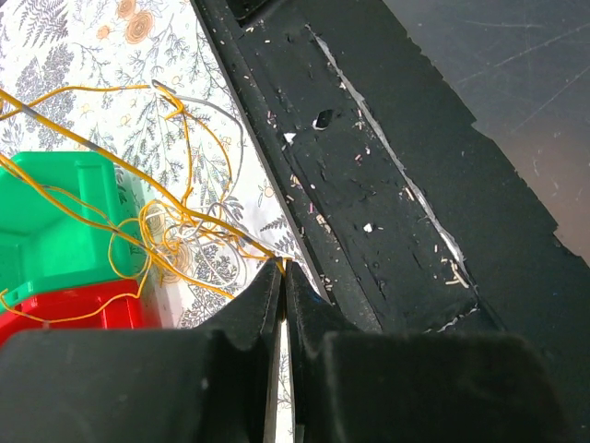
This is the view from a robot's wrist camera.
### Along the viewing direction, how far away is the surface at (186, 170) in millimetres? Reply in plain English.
That's 317 mm.

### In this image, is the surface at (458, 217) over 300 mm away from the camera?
no

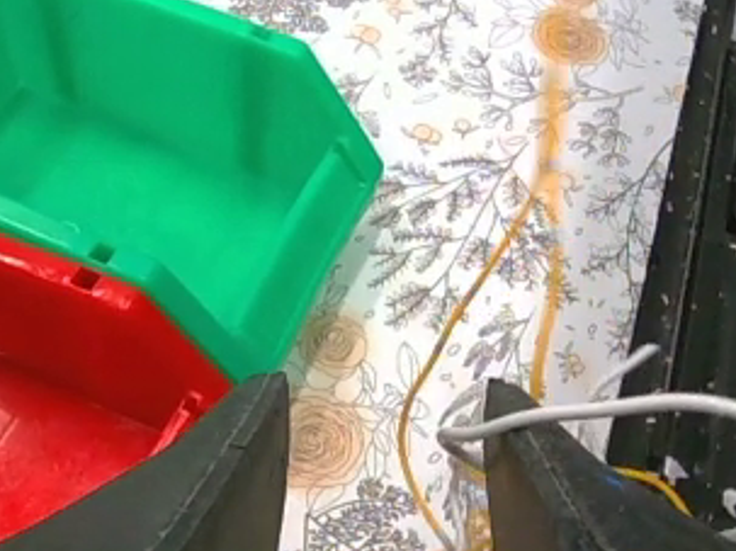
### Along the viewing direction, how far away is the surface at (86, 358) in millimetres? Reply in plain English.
That's 321 mm.

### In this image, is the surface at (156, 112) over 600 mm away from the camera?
no

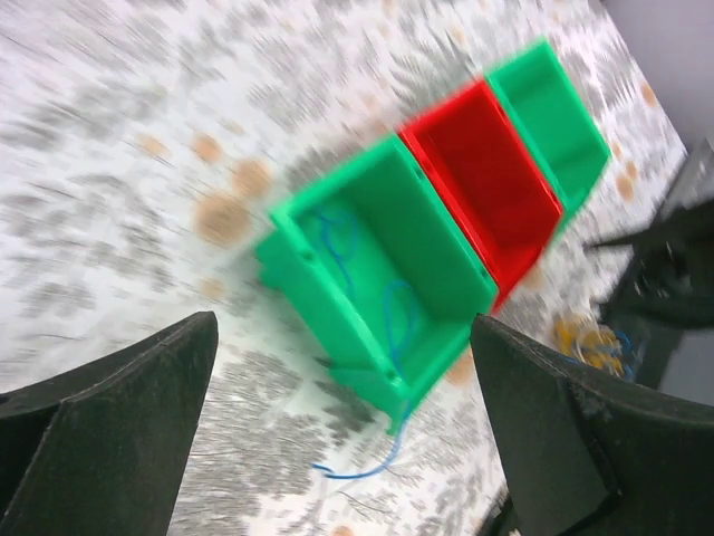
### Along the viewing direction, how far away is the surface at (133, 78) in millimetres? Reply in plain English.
That's 307 mm.

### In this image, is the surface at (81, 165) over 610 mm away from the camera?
no

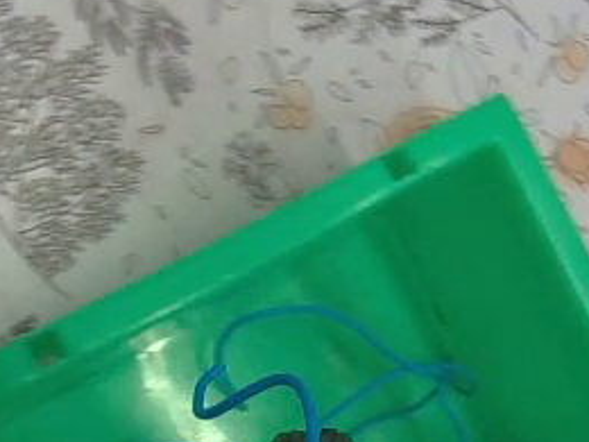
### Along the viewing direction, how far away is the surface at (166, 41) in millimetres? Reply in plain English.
That's 285 mm.

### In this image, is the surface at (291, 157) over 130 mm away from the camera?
yes

